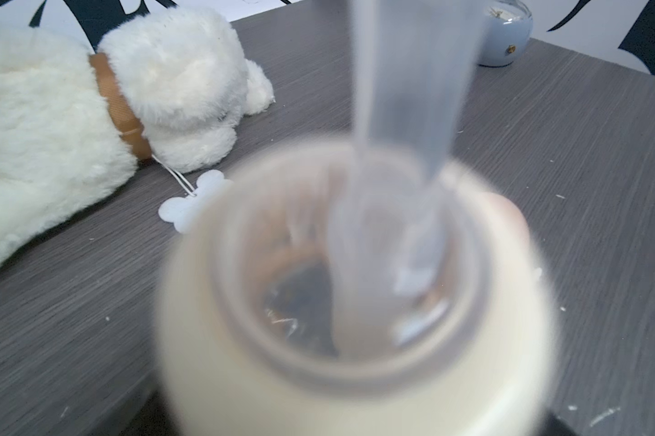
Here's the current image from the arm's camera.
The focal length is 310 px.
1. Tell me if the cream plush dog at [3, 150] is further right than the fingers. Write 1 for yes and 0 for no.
0
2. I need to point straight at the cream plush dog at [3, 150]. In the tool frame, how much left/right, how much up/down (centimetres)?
left 17.4, up 3.3
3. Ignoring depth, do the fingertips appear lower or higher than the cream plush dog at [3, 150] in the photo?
lower
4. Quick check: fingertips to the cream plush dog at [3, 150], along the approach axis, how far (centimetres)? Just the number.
9.5
